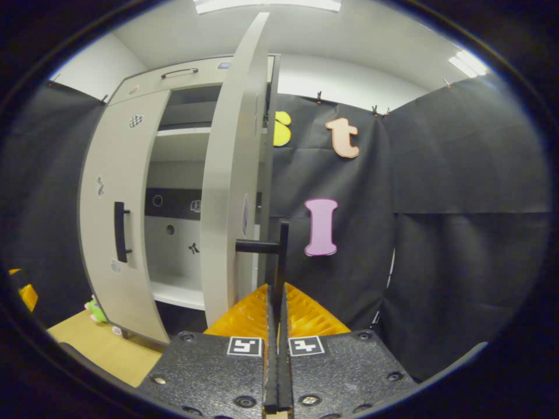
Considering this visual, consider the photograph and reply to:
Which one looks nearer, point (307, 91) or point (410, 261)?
point (410, 261)

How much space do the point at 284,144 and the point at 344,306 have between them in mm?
1065

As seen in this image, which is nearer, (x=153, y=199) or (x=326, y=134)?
(x=153, y=199)

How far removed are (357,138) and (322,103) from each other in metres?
0.32

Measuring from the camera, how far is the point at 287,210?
0.87m

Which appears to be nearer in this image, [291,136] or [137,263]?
[137,263]

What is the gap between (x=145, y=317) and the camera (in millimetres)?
318

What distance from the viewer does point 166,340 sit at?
0.34m

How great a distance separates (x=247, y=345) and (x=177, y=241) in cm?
67.9

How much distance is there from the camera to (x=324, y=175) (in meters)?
0.91

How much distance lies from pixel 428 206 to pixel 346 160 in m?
0.50

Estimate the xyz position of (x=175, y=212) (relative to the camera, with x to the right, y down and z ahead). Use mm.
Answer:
(-383, 12, 614)

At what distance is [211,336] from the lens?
5.9cm

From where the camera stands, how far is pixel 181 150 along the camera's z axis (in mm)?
458

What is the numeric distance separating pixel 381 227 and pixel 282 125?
0.81 meters

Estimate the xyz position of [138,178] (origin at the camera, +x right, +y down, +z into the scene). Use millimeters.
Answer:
(-299, -77, 311)

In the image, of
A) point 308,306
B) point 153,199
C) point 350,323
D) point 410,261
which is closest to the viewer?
point 308,306

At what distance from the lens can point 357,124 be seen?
0.94 metres

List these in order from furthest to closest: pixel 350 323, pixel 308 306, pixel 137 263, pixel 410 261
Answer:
pixel 350 323
pixel 410 261
pixel 137 263
pixel 308 306

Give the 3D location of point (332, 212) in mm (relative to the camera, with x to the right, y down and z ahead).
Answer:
(261, 14, 885)

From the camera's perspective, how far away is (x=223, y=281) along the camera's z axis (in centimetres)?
9.4

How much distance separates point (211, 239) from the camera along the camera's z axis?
0.09m

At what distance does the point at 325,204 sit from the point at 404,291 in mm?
705
